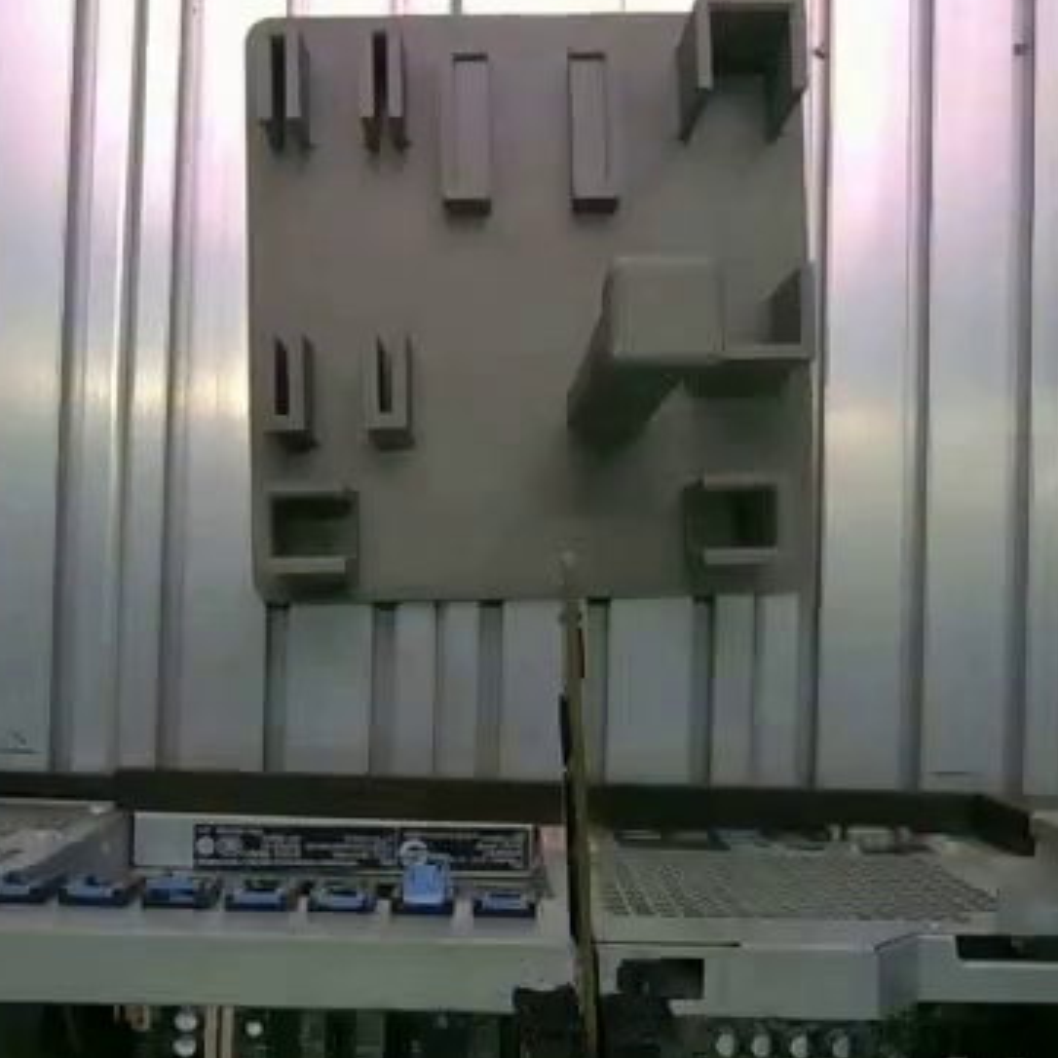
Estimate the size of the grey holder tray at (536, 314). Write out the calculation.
True span ≈ 21.4 cm
Edges: (529, 18), (535, 593)
Span in the image = √((535 − 529)² + (593 − 18)²) = 575 px
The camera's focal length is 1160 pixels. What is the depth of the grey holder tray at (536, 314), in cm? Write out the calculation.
Depth = focal length × true span ÷ span in the image = 1160 × 21.4 ÷ 575 = 43.2 cm
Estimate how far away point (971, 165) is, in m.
0.440
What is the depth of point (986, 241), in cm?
43.9
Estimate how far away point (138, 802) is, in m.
0.412
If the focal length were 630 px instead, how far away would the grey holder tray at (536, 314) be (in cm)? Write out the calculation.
Depth = focal length × true span ÷ span in the image = 630 × 21.4 ÷ 575 = 23.4 cm
